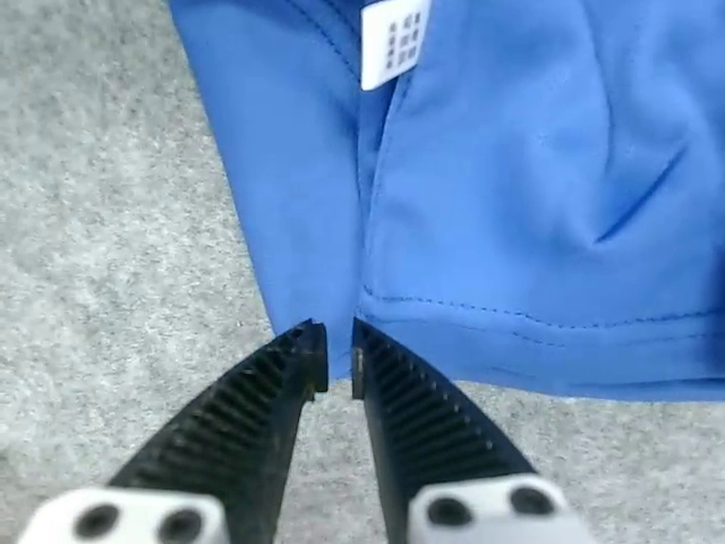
Input: So is the spot at column 332, row 40 further from the camera than 30cm, would you say? (yes/no)
Output: no
Input: Depth estimate for the spot at column 424, row 37, please. Answer in cm. Roughly is fine. Just the number.
Output: 13
Input: How far does the camera sit from the spot at column 310, row 34? Answer in cm. Roughly is fine. Just the number.
Output: 13
Input: Can you tell me which is farther away, the spot at column 340, row 428 or the spot at column 172, row 82?
Output: spot at column 340, row 428
Input: Straight-line distance, the spot at column 238, row 125 to the spot at column 310, row 34? Answer in cm. Roughly is fine. Just the number.
Output: 3
Input: Let me know the depth of the spot at column 468, row 128. Answer in cm. Roughly is fine. Just the number.
Output: 14
Input: Determine whether the spot at column 238, row 125 is located at a distance greater than 7cm from the camera. (yes/no)
Output: yes
